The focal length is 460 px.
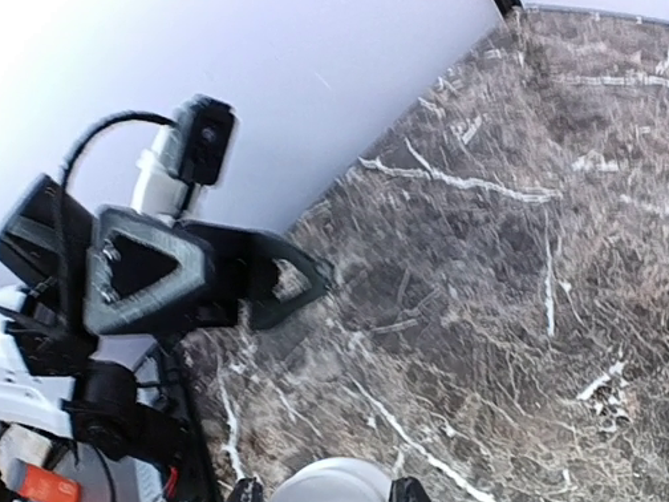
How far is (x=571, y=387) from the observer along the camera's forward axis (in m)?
0.270

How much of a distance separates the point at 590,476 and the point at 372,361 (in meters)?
0.209

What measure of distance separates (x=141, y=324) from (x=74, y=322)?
13.6cm

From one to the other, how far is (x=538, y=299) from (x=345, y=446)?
19.5 cm

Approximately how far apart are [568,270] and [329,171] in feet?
1.291

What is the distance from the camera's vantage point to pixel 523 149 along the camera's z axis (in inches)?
16.63

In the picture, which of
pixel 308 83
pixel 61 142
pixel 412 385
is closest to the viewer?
pixel 412 385

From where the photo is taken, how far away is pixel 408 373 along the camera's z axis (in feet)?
1.179

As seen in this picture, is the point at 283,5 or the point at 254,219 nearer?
the point at 283,5

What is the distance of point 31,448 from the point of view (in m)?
0.653

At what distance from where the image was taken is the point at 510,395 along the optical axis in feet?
0.967

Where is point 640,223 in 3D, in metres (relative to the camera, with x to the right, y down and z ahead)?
(0.238, -0.023, 0.299)

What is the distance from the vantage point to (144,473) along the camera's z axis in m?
0.485

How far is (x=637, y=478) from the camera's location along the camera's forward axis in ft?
0.678

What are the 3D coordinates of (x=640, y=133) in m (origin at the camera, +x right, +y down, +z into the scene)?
(0.277, -0.109, 0.340)

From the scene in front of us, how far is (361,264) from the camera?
18.56 inches

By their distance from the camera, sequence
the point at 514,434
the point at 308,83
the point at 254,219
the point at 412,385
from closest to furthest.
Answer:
the point at 514,434 → the point at 412,385 → the point at 308,83 → the point at 254,219

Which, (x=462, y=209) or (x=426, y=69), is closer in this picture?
(x=462, y=209)

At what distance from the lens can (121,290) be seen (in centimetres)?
20.3

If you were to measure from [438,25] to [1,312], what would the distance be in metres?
0.657

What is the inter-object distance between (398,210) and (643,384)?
309 millimetres

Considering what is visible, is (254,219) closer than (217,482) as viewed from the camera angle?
No

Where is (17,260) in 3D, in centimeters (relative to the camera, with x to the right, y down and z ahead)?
(-22.2, 0.5, 26.6)
